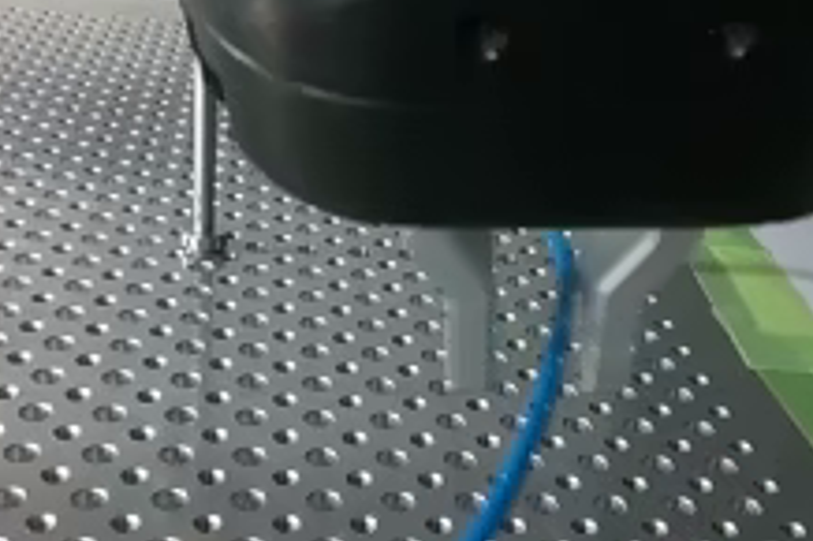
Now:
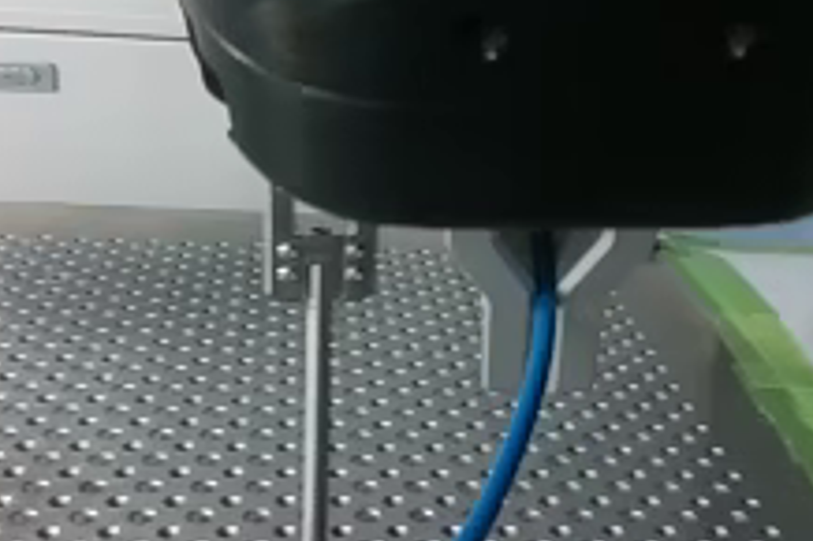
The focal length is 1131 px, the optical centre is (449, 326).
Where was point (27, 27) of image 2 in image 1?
out of view
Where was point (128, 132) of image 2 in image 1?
out of view
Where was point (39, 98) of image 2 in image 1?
out of view
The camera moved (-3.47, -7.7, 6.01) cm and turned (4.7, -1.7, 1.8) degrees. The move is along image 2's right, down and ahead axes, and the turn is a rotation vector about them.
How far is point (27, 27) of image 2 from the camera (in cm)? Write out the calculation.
In image 1: out of view, so can't triangulate
Depth by eye ≈ 108.2 cm
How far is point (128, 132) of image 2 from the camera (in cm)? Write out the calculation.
In image 1: out of view, so can't triangulate
Depth by eye ≈ 112.2 cm
